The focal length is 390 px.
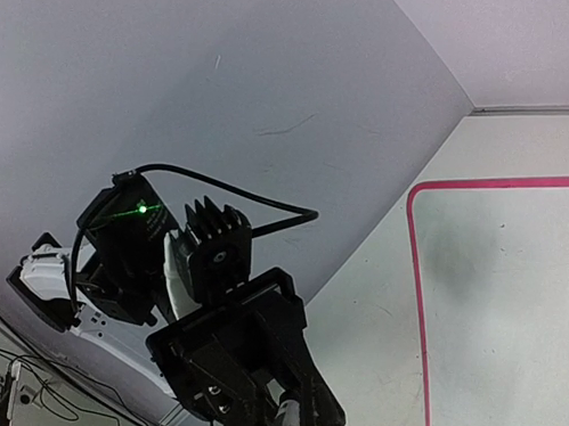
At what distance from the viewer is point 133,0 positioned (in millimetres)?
626

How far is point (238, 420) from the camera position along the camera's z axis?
74 mm

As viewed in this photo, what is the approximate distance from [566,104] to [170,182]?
757mm

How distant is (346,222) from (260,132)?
260 millimetres

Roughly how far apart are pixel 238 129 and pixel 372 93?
0.957 feet

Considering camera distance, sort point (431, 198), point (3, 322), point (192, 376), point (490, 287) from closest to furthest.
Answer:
1. point (192, 376)
2. point (490, 287)
3. point (431, 198)
4. point (3, 322)

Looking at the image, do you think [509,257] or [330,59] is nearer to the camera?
[509,257]

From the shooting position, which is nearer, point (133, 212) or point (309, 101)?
point (133, 212)

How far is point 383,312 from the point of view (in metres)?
0.608

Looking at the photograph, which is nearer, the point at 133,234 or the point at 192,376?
the point at 192,376

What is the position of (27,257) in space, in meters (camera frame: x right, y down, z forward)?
(-0.340, 0.061, 0.444)

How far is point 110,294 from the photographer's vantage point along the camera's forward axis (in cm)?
30.3

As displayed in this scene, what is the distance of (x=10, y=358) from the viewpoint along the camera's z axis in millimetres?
710

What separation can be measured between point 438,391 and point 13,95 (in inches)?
31.76

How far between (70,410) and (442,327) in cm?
87.1

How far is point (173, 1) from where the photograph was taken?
2.123ft

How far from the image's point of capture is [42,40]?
592 mm

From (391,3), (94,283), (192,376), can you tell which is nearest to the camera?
(192,376)

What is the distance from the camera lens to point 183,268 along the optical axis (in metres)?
0.184

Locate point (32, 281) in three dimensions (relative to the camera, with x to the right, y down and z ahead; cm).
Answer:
(-31.5, 8.8, 41.7)

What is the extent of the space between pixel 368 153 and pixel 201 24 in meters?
0.427

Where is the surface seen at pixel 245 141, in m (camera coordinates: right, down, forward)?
(-0.073, -0.135, 0.735)

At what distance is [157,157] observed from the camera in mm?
695
